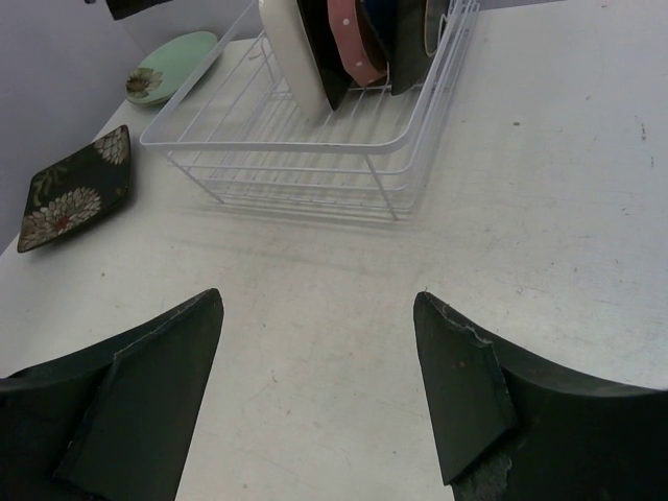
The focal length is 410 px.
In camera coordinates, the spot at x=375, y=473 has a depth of 0.304 metres.
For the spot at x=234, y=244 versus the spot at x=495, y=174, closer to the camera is the spot at x=495, y=174.
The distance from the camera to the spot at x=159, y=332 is 0.100 metres.
